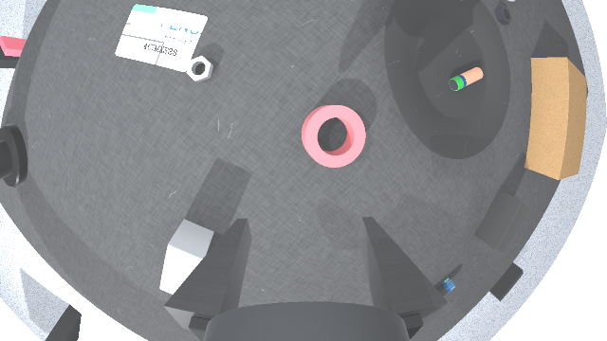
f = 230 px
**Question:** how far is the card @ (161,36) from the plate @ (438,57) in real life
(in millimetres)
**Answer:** 272 millimetres

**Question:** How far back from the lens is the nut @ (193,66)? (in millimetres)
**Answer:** 167 millimetres

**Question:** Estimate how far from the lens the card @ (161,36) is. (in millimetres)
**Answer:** 157 millimetres

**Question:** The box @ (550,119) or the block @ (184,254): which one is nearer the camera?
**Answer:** the block

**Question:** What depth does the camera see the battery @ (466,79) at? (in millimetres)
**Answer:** 192 millimetres

